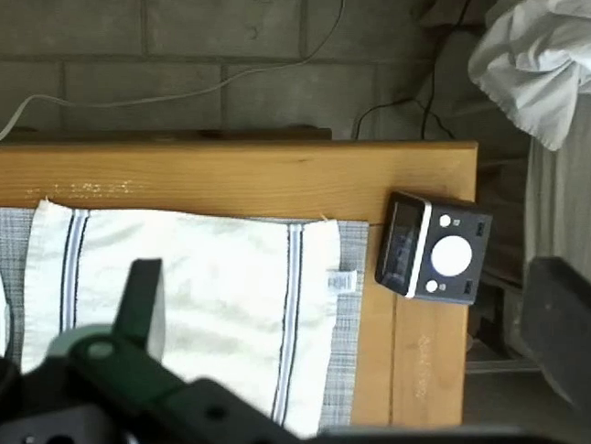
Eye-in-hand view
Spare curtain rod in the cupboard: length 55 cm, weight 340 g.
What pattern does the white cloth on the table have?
It has dark bluish stripes running across it near its ends.
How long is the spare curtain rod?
55 cm
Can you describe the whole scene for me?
A wooden table seen from above holds a white striped cloth lying on a grey woven mat, with a boxy black device near the table's right end. Behind the table is a grey surface marked out in blocks or tiles, with a pale cable running across it. Dark gripper parts show at the bottom and right edges, and some white fabric is bunched up at the top right.
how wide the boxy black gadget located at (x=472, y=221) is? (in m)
approx. 0.10 metres
